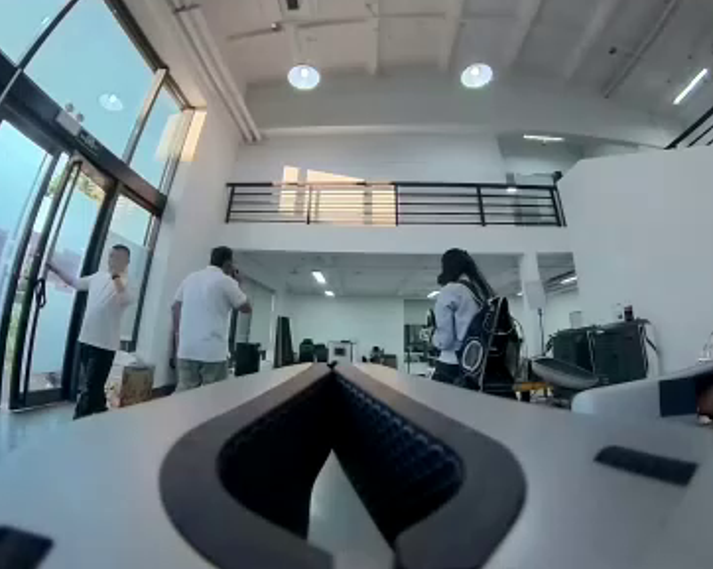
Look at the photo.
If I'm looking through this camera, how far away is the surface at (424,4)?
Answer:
145.0 inches
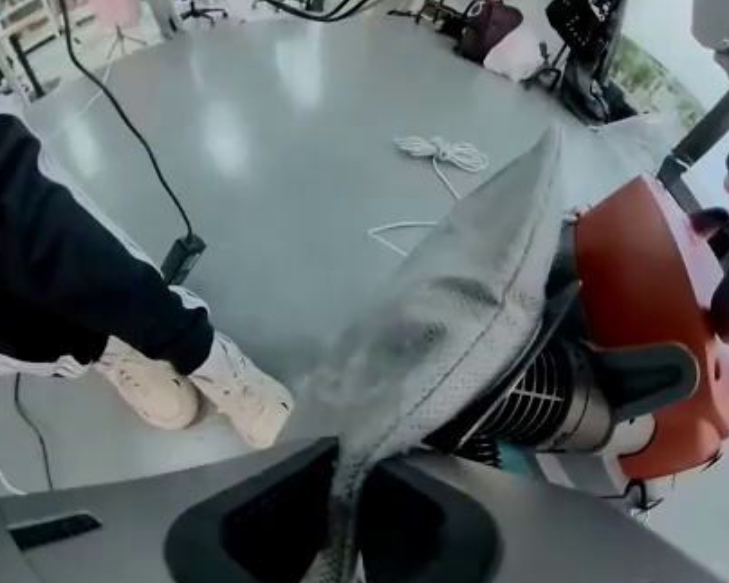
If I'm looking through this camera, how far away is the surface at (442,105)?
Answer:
36.9 inches
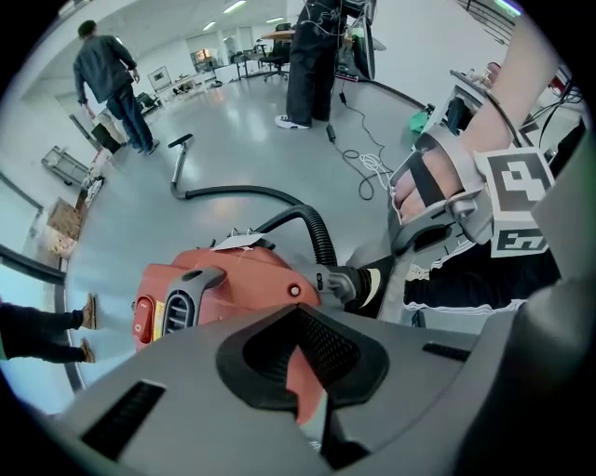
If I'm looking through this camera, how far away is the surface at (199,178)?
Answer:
29.5 inches
